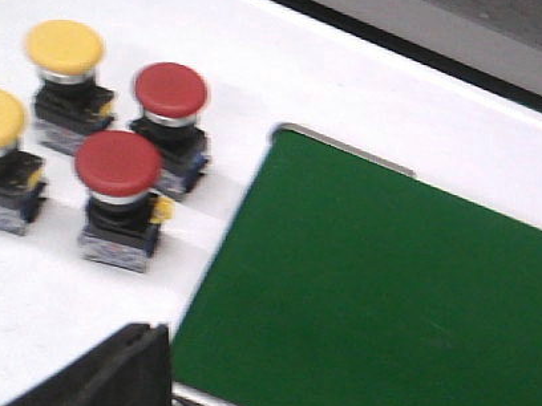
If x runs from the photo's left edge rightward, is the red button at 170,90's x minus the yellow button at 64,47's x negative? no
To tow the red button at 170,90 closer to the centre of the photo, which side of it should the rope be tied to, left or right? right
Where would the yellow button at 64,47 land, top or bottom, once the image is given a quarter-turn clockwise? top
